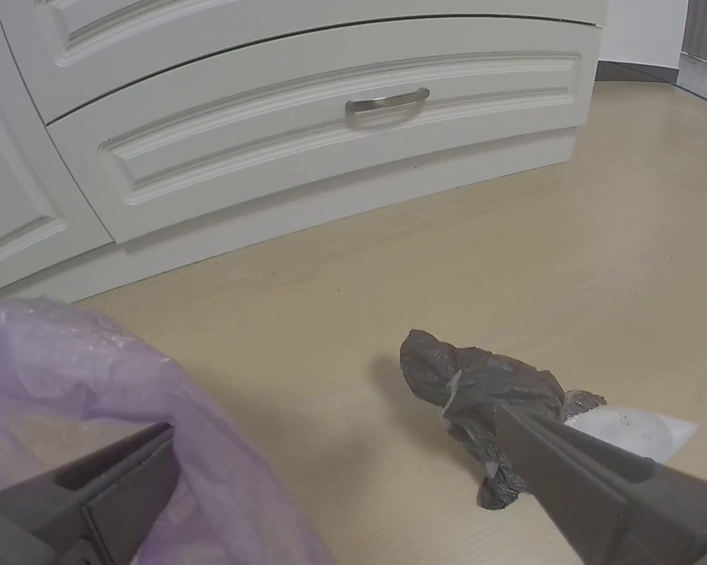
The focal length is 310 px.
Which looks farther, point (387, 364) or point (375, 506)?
point (387, 364)

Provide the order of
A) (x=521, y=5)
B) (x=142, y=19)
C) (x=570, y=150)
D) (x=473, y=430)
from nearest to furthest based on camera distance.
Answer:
1. (x=473, y=430)
2. (x=142, y=19)
3. (x=521, y=5)
4. (x=570, y=150)

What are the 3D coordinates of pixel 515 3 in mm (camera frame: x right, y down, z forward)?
(212, -352, 279)

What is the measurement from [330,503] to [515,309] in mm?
264

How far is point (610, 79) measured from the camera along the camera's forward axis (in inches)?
39.03

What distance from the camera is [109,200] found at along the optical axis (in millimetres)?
319

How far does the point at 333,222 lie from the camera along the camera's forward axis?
1.519 feet

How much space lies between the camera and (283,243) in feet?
1.460

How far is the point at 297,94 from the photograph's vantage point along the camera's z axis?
312 mm

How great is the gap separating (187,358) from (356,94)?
1.205ft

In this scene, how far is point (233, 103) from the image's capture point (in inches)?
11.72

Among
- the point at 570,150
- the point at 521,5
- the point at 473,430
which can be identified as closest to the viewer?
the point at 473,430

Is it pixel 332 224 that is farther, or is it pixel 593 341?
pixel 332 224

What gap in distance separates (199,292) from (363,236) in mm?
242

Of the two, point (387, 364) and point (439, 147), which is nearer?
point (387, 364)

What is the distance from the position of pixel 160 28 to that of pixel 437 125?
35.4cm

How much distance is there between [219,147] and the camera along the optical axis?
1.065 feet

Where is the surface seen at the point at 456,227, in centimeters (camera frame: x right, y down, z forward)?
(14.7, -7.6, 42.6)

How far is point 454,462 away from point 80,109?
50.4 cm

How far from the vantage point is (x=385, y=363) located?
301mm

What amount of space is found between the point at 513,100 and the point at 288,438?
1.708ft

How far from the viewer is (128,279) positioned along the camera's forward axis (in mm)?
419

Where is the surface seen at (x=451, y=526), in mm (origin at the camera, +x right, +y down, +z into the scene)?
(74, 186, 197)
